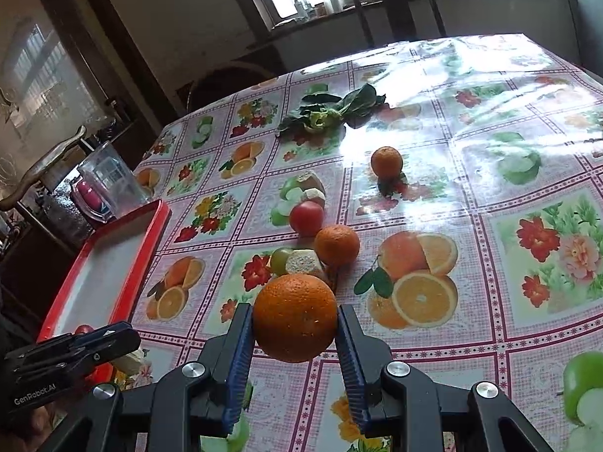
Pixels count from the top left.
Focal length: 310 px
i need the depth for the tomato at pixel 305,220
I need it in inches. Around 11.1 inches.
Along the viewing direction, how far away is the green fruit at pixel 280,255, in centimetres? Around 25.9 centimetres.
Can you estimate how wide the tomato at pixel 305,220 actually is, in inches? Around 1.2 inches.
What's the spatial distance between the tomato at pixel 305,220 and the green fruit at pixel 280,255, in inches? Around 1.7 inches.
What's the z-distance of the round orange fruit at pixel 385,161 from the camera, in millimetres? Around 292 millimetres.
